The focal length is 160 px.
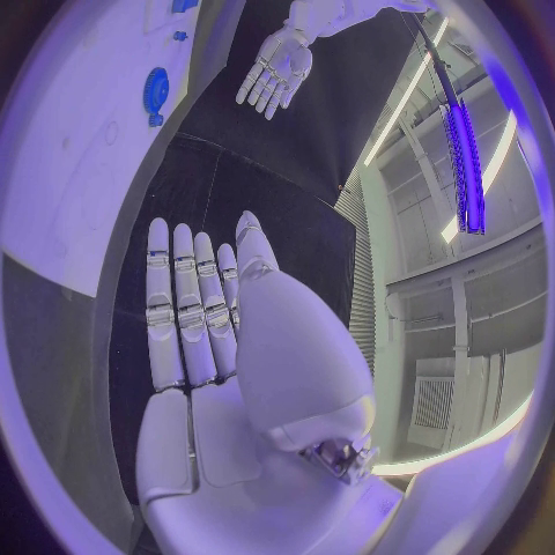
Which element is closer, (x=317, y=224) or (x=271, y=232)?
(x=271, y=232)

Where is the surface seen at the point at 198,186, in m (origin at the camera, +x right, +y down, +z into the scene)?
(-0.386, -0.378, 0.714)

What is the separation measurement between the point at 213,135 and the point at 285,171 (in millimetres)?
512

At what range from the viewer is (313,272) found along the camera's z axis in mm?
1036

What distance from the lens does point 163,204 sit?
2.059 feet

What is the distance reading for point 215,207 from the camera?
0.75 m

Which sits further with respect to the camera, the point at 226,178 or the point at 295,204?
the point at 295,204

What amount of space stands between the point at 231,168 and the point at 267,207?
0.29 meters

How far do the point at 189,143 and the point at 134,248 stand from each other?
1.780 ft

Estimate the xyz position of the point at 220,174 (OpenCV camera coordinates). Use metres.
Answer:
(-0.290, -0.462, 0.776)

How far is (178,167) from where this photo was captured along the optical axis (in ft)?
2.18

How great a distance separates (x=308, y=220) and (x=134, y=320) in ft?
3.69

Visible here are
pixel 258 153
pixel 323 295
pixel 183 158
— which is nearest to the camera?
pixel 183 158

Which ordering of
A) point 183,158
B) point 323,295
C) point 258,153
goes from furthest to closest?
1. point 323,295
2. point 258,153
3. point 183,158

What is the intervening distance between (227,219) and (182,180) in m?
0.30

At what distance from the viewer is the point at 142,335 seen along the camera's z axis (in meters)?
0.54

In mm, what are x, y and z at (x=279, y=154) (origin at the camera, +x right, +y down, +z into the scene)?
(46, -644, 906)

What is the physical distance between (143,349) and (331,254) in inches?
49.53

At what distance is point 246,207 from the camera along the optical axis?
825 millimetres

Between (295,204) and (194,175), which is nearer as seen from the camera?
(194,175)

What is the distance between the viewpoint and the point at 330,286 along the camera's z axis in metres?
1.10

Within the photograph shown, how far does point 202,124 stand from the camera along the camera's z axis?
0.68m

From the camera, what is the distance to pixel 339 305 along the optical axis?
3.739 ft
